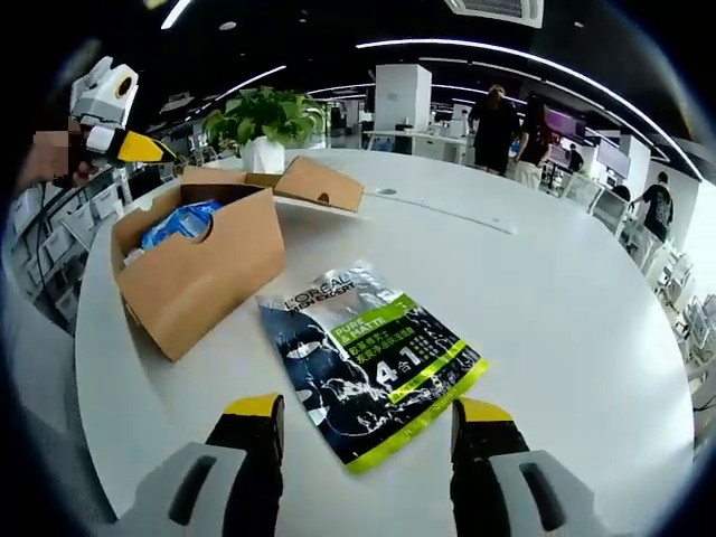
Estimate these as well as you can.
Could you tell me how far apart the box at x=201, y=263 and the table at x=559, y=291 really are? Answer in cm. Format: JSON Answer: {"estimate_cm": 36.7}
Could you tell me how far apart the plant at x=266, y=125 and the blue pack at x=179, y=225 really are? Answer in cm. Format: JSON Answer: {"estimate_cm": 49.6}
Could you tell me how far apart the point at x=545, y=147 and the pouch at x=369, y=376 really are? Answer in cm. Format: JSON Answer: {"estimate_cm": 281.4}
Could you tell me how far apart the point at x=270, y=131 and the point at x=351, y=258 really are? Answer in cm. Format: JSON Answer: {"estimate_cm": 52.1}
